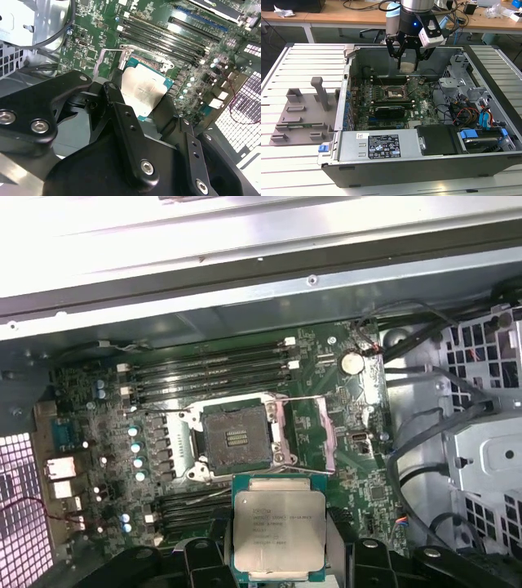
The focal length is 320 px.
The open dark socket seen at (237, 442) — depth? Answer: It's roughly 11.7 in from the lens.
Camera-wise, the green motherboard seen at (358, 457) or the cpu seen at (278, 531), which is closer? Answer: Pretty sure it's the cpu.
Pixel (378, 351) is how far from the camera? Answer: 11.2 in or so.
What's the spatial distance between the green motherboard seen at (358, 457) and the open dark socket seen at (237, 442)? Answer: Straight line: 4.5 in.
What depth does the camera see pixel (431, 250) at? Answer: Depth: 5.8 in.
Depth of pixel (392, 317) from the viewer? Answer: About 12.2 in.
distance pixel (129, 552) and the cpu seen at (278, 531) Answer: Best guess: 2.7 in.
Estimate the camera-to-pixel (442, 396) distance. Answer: Estimated at 12.3 in.
